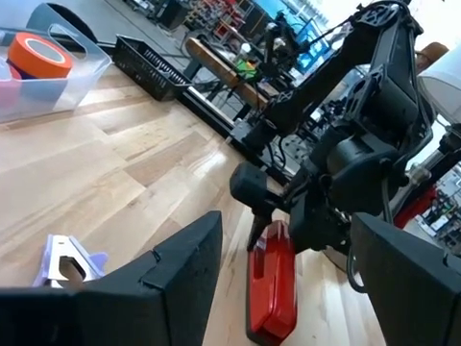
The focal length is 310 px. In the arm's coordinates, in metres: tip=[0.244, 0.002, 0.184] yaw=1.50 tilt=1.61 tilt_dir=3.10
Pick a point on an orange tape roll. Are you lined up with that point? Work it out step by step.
Orange tape roll: at (41, 61)
Spot straight below the gripper: below the image
Offset right in the image ≈ -0.246 m
Offset up in the image ≈ 0.278 m
Image right, in the arm's axes = (cos(yaw), sin(yaw)) = (cos(1.50), sin(1.50)) = (0.071, 0.997)
Image up, in the arm's axes = (-sin(yaw), cos(yaw)) = (-0.997, 0.071)
Move = offset right * image right + offset up * image up = -0.246 * (0.071, 0.997) + 0.278 * (-0.997, 0.071) = (-0.295, -0.226) m
Target = tip + move = (0.244, 0.002) + (-0.295, -0.226) = (-0.051, -0.224) m
Distance to move = sqrt((-0.295)^2 + (-0.226)^2) = 0.372 m
Lined up (within 0.02 m)? 0.372 >= 0.02, so no
